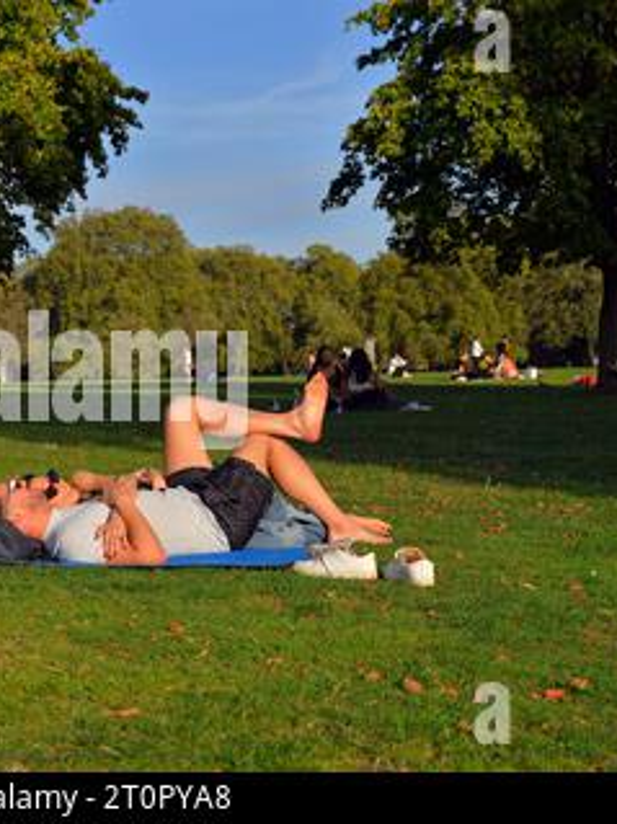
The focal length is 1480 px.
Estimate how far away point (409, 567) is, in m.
9.08
